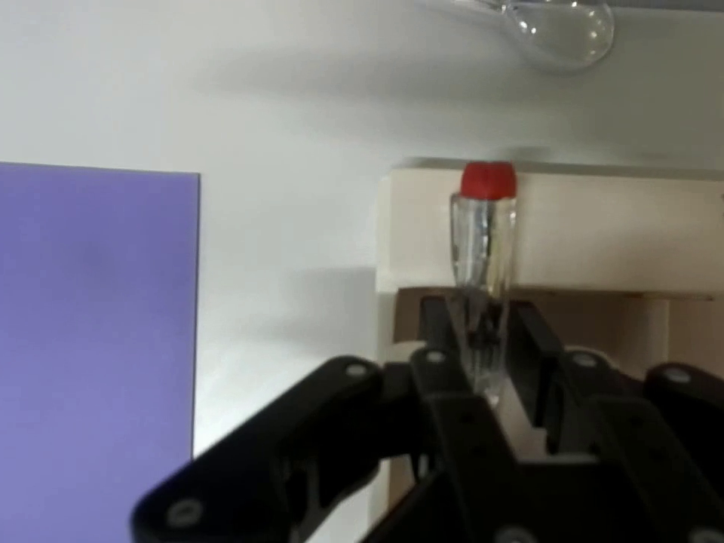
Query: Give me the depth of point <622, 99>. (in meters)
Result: About 0.200 meters from the camera.
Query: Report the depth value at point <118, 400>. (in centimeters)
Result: Maybe 19.0 centimeters.
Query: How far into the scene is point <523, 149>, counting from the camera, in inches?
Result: 7.8 inches.
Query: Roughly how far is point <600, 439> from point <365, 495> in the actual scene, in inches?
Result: About 4.7 inches.
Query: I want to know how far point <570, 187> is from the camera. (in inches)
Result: The depth is 6.7 inches.
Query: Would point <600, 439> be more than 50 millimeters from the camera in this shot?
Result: yes
